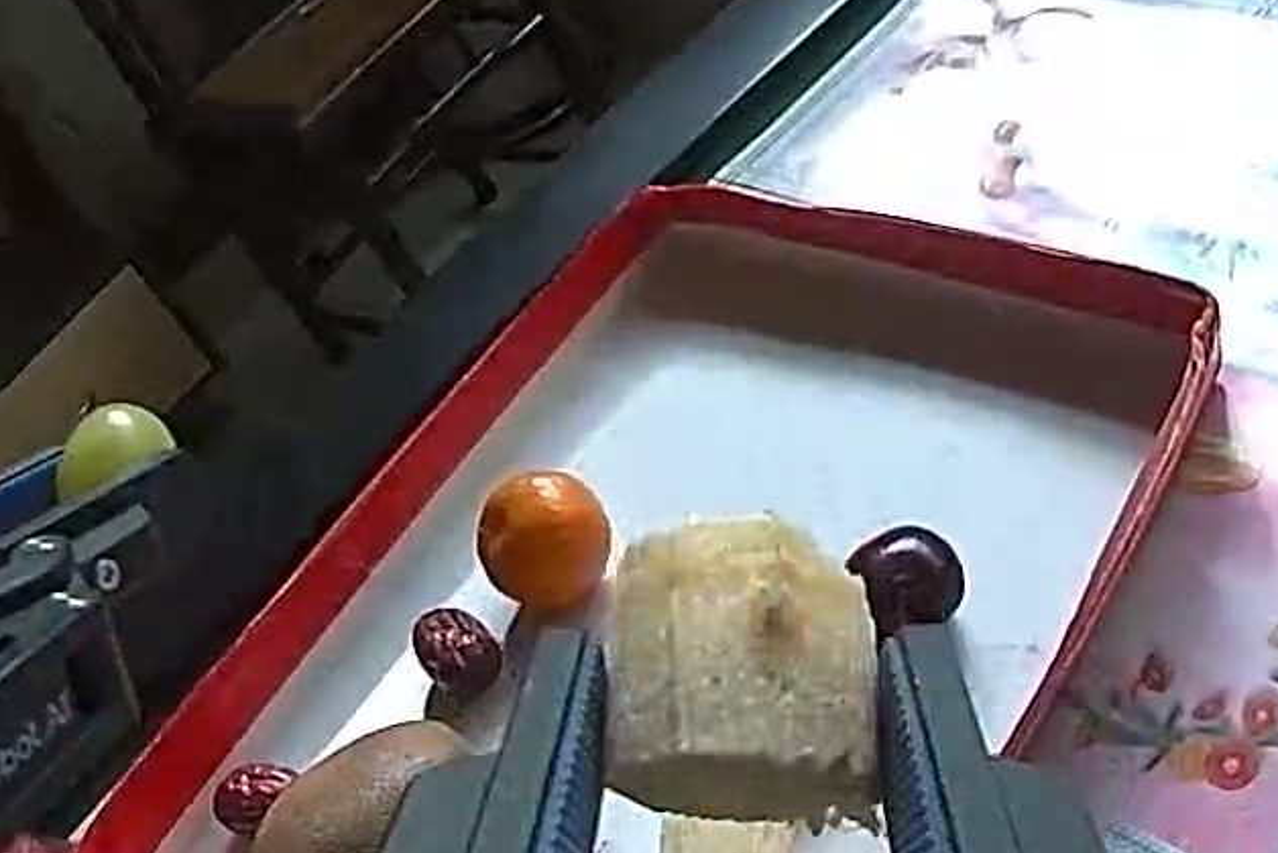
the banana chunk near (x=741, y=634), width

2.4 cm

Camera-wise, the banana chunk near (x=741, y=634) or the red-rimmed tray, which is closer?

the banana chunk

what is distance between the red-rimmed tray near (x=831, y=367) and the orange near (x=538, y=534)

10.1 cm

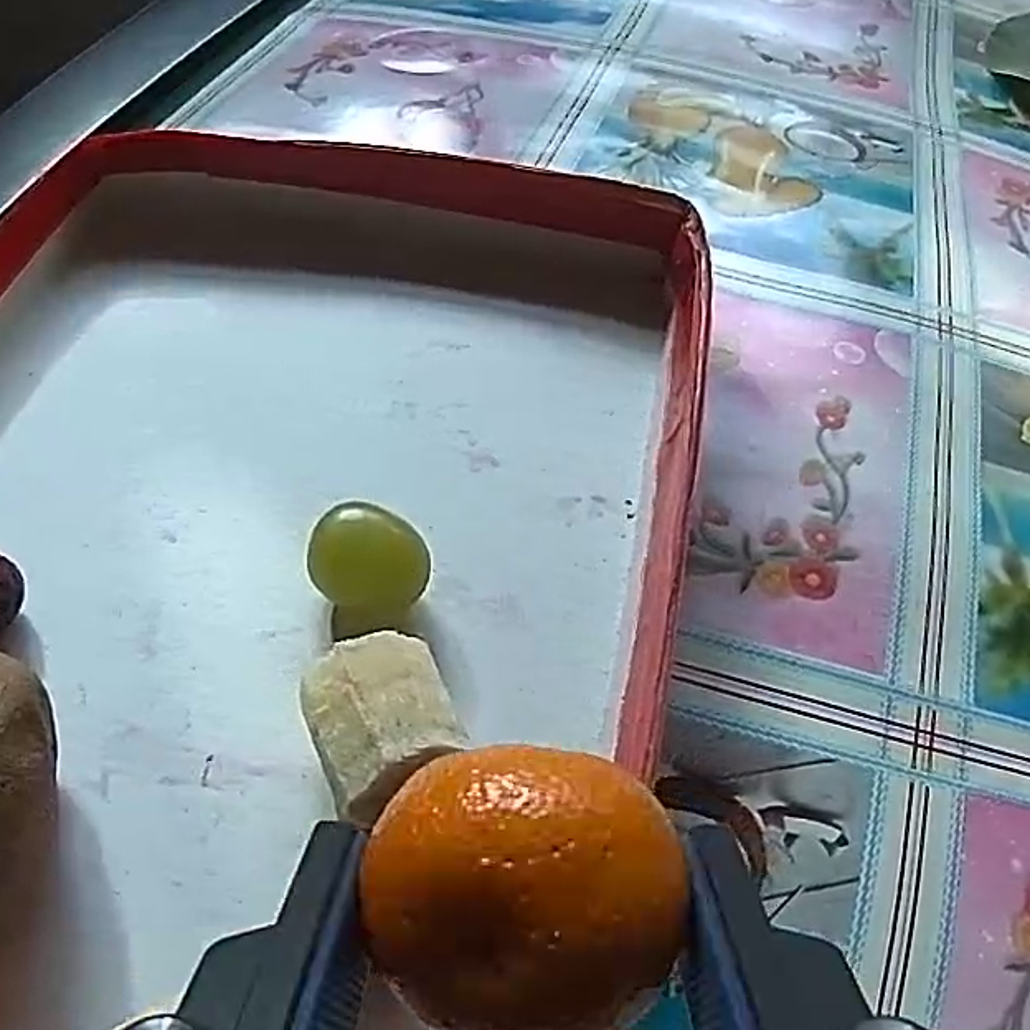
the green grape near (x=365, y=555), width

2.6 cm

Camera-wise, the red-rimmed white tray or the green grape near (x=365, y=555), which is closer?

the green grape

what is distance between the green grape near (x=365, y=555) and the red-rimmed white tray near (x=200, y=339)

10.8 cm

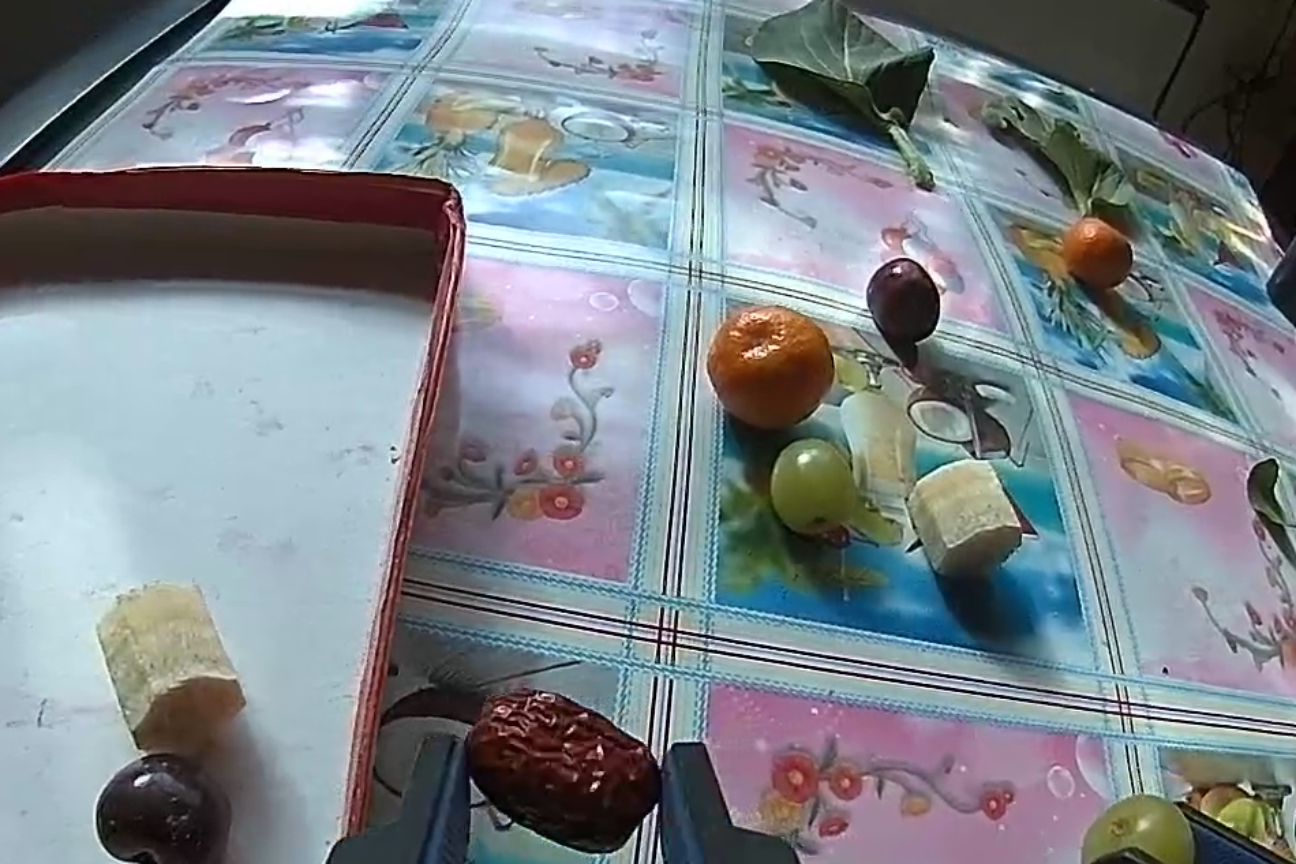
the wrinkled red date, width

2.0 cm

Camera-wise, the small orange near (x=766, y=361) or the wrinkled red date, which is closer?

the wrinkled red date

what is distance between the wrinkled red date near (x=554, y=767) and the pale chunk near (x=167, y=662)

8.8 cm

